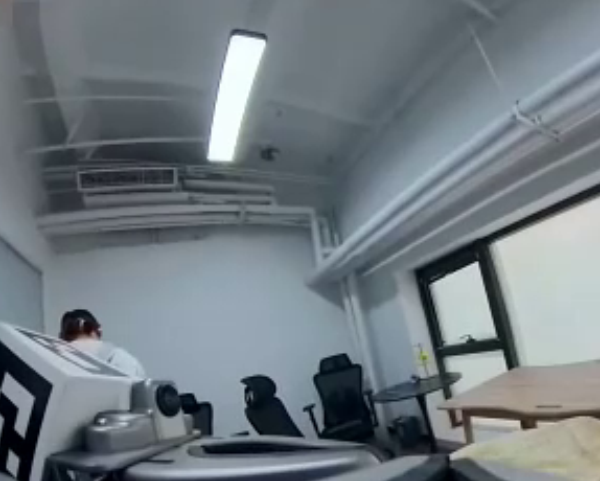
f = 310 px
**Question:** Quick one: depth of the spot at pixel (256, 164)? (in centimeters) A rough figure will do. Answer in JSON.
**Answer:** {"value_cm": 387}

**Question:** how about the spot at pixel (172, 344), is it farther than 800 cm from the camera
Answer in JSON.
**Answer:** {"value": false}

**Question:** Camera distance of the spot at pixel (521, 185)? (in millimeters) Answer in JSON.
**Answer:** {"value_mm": 1746}

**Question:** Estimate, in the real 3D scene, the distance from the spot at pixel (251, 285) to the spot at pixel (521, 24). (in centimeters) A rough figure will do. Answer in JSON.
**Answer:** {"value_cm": 351}

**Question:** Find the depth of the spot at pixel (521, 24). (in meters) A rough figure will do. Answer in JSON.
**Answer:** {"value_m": 1.61}

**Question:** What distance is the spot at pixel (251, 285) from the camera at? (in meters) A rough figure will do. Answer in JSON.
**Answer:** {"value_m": 3.80}

